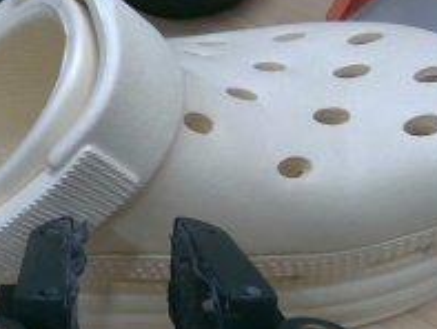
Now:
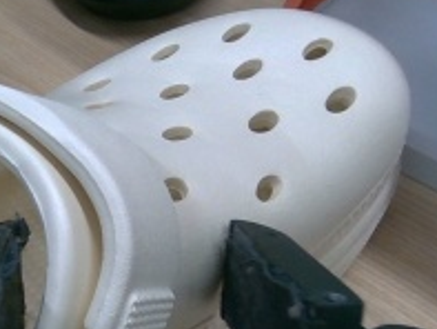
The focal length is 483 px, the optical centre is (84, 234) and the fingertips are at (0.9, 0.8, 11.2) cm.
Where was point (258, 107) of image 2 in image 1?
[334, 103]
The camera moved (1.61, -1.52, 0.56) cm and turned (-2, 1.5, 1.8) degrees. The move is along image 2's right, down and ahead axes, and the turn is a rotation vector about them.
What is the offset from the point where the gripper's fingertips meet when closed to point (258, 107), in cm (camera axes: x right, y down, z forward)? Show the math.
Same point in image 1: (334, 103)
Lens distortion: small
Without the rotation = (334, 103) rotated by (2, -1.5, -1.8) degrees = (316, 79)
Parallax in x = 316 - 258 = 58 px
Pixels from centre = 316 - 84 = 232 px
Depth = (focal length · move right - pixels from centre · move ahead) / parallax = (483 · 1.61 - 232 · 0.56) / 58 = (777.63 - 129.92) / 58 = 647.71 / 58 = 11.2 cm
Right of the camera = (x - centre x) · depth / focal length = (258 - 84) · 11.2 / 483 = 4.0 cm
Down from the camera = (y - centre y) · depth / focal length = (107 - 234) · 11.2 / 483 = -2.9 cm
From the fingertips = (right, down, depth) - fingertips = (4.0, -2.9, 11.2) - (0.9, 0.8, 11.2) = (3.1, -3.7, 0.0) cm
If I closed now, would that point be between the fingertips? no
